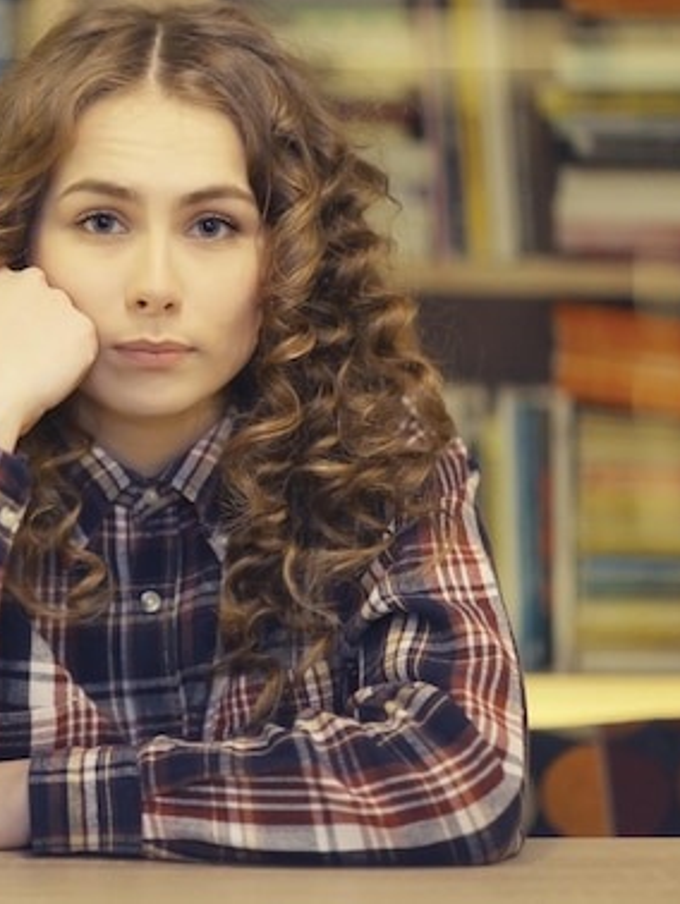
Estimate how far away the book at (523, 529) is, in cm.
246.1
